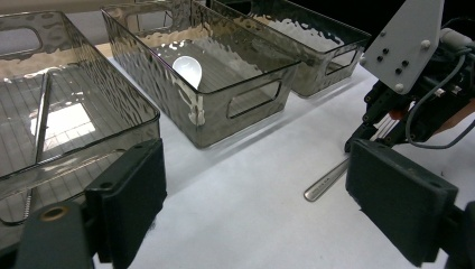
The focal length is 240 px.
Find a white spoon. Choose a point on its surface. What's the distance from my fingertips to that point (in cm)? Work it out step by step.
Where the fingertips would meet: pixel (258, 150), depth ~ 11.4 cm
White spoon: pixel (187, 65), depth ~ 36.4 cm
Ahead = object depth - fingertip depth = 36.4 - 11.4 = 25.0 cm
Right of the fingertips ~ -8.4 cm
Down from the fingertips ~ -11.1 cm
Total distance = sqrt(ahead**2 + right**2 + down**2) = sqrt(25.0**2 + (-8.4)**2 + (-11.1)**2) = 28.6 cm
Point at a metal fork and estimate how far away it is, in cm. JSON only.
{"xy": [315, 191], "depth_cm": 25.3}
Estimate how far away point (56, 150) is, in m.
0.247
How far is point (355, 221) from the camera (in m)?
0.234
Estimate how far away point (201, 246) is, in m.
0.199
